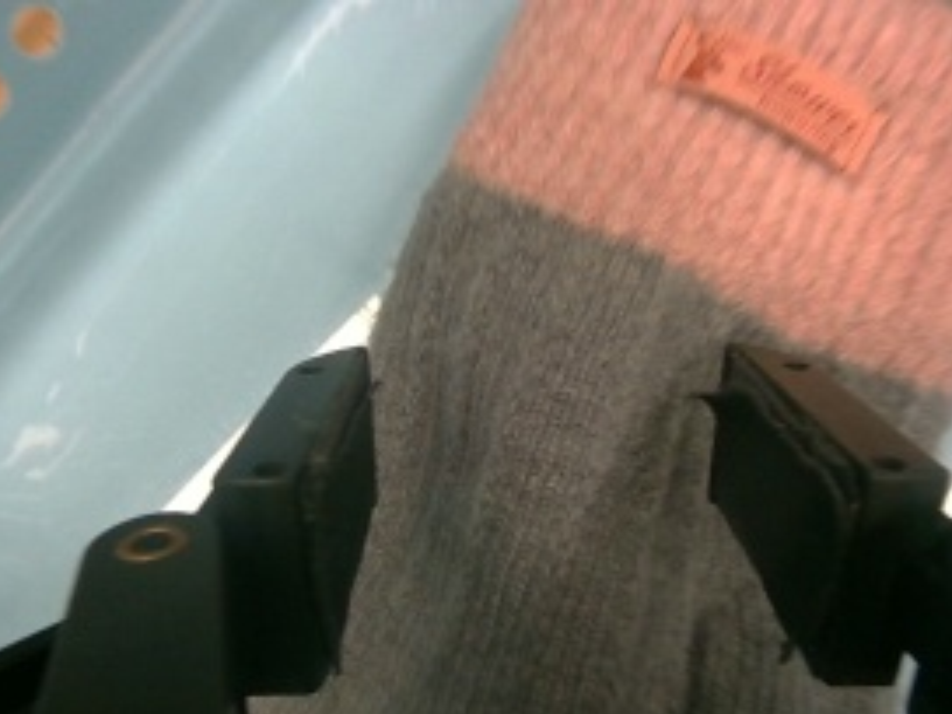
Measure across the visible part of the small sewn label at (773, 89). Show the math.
Real size ≈ 1.2 cm
Endpoints: (757, 122), (792, 53)
Size in pixels = √((792 − 757)² + (122 − 53)²) = 77 px
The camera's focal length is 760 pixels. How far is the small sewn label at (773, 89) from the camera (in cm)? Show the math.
Depth = focal length × real size / size in pixels = 760 × 1.2 / 77 = 11.8 cm
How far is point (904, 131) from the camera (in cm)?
12.1
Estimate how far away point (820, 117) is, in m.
0.122
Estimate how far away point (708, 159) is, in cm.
12.6
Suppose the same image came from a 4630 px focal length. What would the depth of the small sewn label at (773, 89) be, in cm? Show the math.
Depth = focal length × real size / size in pixels = 4630 × 1.2 / 77 = 72.2 cm
